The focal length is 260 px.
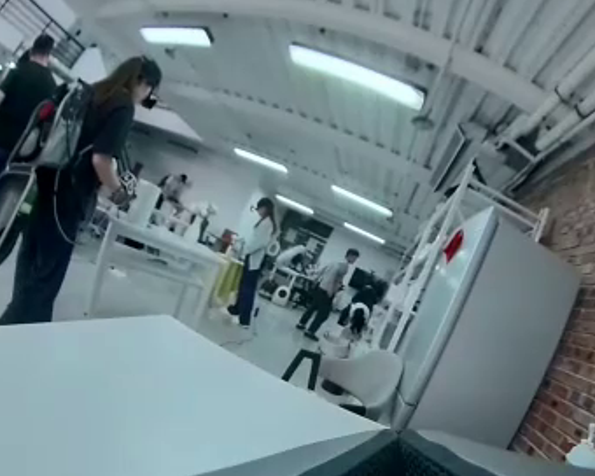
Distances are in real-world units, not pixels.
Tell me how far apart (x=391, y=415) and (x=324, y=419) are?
0.59 meters

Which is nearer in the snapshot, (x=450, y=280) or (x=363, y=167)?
(x=450, y=280)

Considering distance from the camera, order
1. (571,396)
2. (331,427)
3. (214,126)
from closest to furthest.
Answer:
(331,427) < (571,396) < (214,126)

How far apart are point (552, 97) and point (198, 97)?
494.4 centimetres

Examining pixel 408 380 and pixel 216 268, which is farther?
pixel 216 268

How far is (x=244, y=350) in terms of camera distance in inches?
97.93

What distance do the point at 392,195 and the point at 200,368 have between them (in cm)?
418.8

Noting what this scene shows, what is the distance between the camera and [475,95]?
6.290 feet

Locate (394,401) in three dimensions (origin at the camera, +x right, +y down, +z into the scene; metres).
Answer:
(0.355, 0.652, 0.873)

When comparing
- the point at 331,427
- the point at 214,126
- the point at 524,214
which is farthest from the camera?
the point at 214,126

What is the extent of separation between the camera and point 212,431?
33.0 centimetres

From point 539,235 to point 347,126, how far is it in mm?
3015

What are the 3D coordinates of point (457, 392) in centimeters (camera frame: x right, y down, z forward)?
(57.9, 58.3, 75.6)

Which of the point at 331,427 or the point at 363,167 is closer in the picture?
the point at 331,427

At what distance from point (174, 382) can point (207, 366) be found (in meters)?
0.11

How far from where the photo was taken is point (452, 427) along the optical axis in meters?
0.73

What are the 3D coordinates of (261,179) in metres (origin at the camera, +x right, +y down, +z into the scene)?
(-0.620, -0.994, 4.803)

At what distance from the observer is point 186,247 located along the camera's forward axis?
1889 mm

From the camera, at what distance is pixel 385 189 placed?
4.35m

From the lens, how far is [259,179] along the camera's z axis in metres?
4.80

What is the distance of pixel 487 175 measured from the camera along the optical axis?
220.3cm

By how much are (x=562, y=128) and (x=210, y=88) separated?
191.79 inches

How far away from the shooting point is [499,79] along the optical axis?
1474 millimetres
